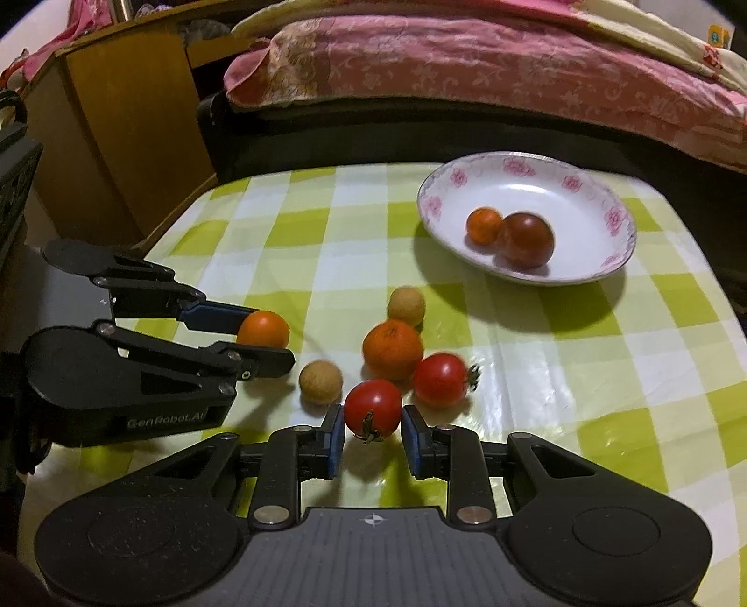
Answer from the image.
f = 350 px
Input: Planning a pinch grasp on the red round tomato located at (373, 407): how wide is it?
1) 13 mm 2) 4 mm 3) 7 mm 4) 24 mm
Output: 4
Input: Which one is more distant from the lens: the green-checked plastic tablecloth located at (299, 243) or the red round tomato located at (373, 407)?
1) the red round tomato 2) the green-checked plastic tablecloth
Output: 2
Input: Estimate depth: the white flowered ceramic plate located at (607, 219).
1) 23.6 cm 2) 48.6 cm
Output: 1
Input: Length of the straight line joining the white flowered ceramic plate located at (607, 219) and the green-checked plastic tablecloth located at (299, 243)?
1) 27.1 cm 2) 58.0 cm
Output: 1
